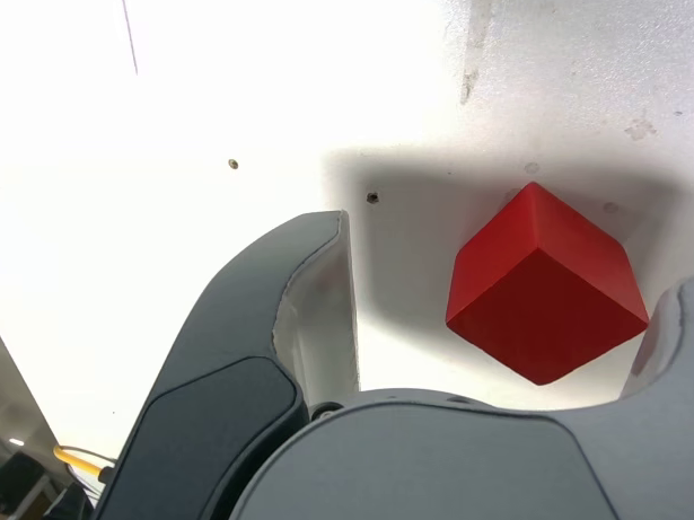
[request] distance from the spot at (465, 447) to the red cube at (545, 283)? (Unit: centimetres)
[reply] I'd say 7.6 centimetres.
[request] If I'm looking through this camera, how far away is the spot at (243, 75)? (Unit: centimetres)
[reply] 15.3 centimetres.
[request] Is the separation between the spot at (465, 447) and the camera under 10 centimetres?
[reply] yes
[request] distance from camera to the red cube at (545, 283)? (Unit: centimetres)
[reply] 11.8 centimetres from the camera.
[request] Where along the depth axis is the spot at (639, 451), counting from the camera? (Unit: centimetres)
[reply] The spot at (639, 451) sits about 5.4 centimetres away.
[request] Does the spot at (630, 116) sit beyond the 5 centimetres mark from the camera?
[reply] yes
